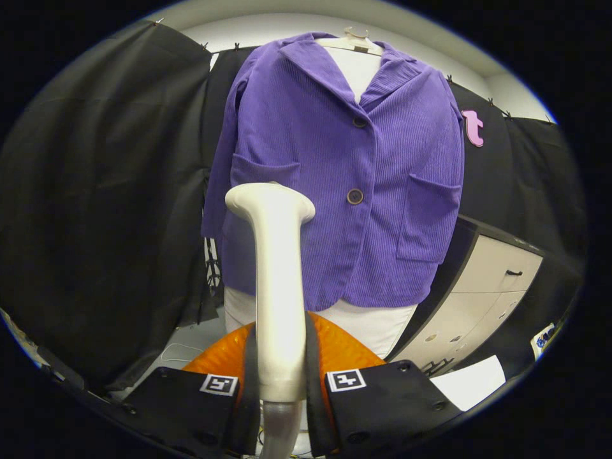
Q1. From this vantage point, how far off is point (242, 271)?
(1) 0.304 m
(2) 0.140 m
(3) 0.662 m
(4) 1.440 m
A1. (1)

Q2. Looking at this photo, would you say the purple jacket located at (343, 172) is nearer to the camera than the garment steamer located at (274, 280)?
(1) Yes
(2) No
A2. (2)

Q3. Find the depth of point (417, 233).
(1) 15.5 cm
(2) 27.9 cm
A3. (2)

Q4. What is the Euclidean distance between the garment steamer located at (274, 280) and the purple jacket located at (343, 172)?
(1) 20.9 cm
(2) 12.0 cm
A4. (1)

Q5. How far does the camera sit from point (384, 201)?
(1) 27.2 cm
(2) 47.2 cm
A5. (1)

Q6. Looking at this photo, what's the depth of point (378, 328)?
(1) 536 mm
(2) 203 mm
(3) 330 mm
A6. (3)

